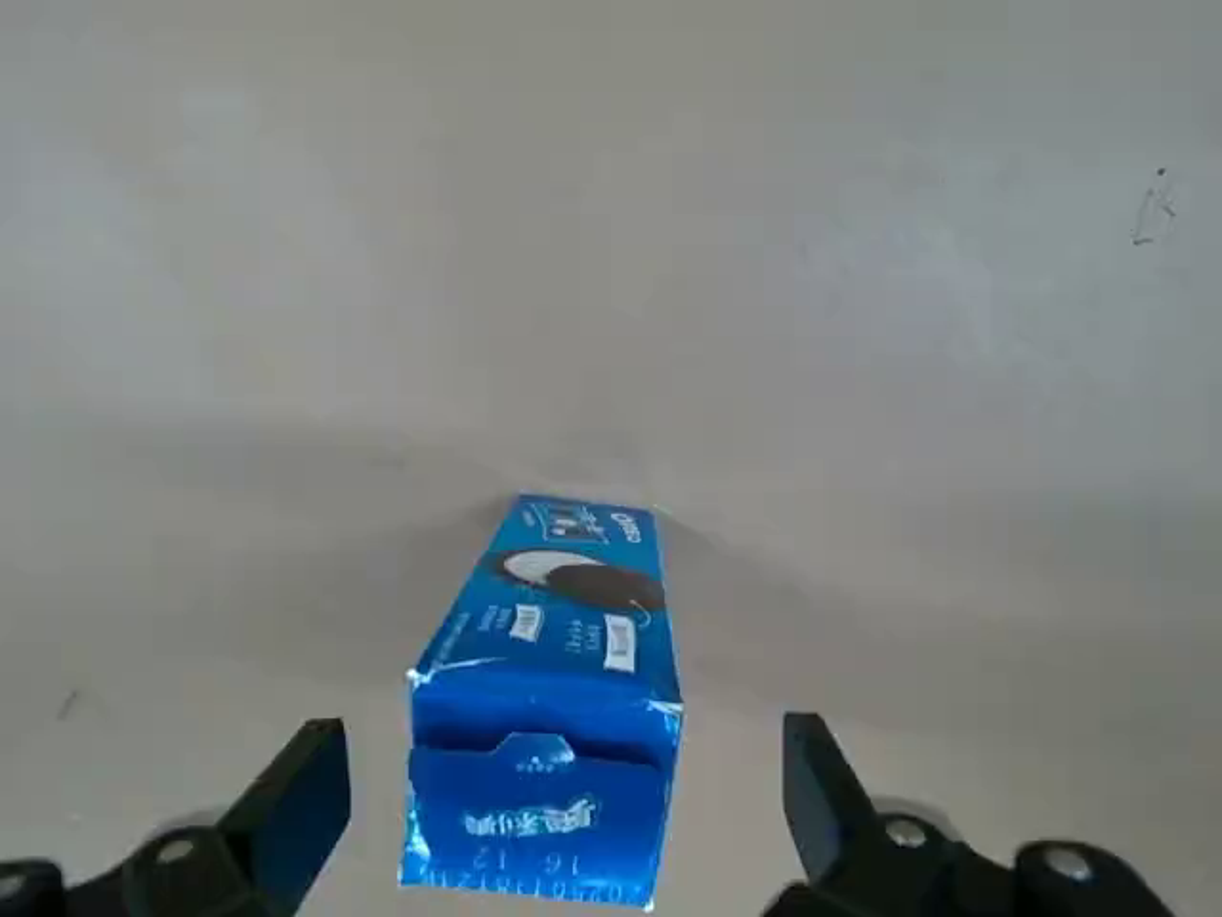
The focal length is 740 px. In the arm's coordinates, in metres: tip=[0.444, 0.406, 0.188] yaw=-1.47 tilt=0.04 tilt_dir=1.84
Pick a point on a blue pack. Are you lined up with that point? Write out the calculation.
Blue pack: pixel (545, 682)
Going straight down, the gripper lands at: (574, 712)
Error right in the picture ≈ -0.006 m
Error up in the picture ≈ 0.006 m
Picture right, in the arm's axes = (cos(yaw), sin(yaw)) = (cos(-1.47), sin(-1.47)) = (0.101, -0.995)
Picture up, in the arm's axes = (-sin(yaw), cos(yaw)) = (0.995, 0.101)
Move = error right × picture right + error up × picture up = -0.006 × (0.101, -0.995) + 0.006 × (0.995, 0.101) = (0.005, 0.007) m
Goal = tip + move = (0.444, 0.406) + (0.005, 0.007) = (0.449, 0.413) m
Length of the move = √(0.005² + 0.007²) = 0.009 m
Lined up (within 0.02 m)? 0.009 < 0.02, so yes
